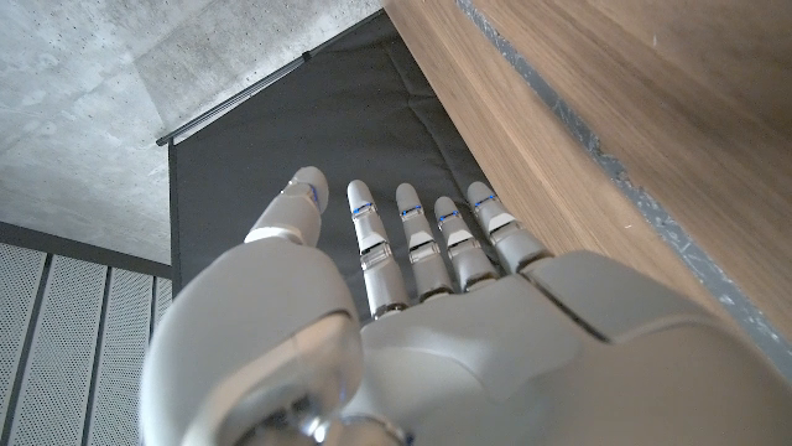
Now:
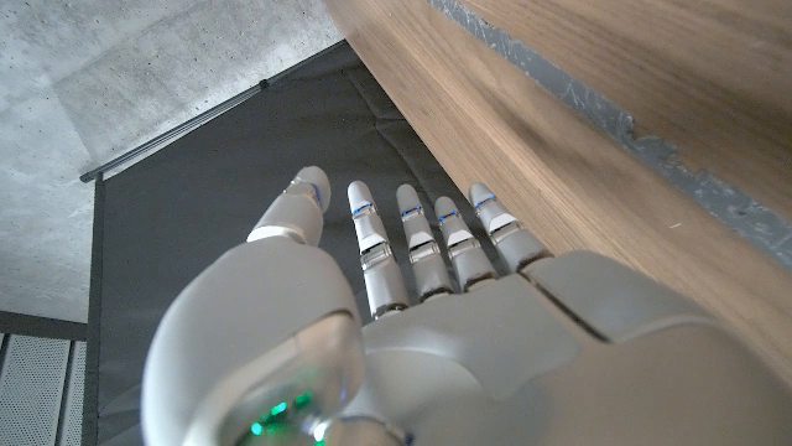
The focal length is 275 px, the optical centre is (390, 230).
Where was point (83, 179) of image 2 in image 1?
[158, 142]
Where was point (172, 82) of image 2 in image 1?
[227, 55]
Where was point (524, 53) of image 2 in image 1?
[526, 67]
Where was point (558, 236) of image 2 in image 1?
[556, 222]
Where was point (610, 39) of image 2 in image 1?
[581, 74]
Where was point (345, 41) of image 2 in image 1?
[384, 11]
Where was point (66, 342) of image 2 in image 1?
[150, 277]
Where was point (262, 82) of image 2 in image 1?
[305, 54]
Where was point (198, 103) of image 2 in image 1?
[249, 74]
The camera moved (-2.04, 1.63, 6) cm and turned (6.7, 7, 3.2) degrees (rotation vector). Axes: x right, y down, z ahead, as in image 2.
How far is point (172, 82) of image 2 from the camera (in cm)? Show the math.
In image 1: (227, 55)
Lens distortion: small, but non-square pixels can throw off triangulation
Estimated depth ~ 77.0 cm
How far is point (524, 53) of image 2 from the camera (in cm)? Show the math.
In image 1: (526, 67)
Lens distortion: small, but non-square pixels can throw off triangulation
Estimated depth ~ 21.2 cm
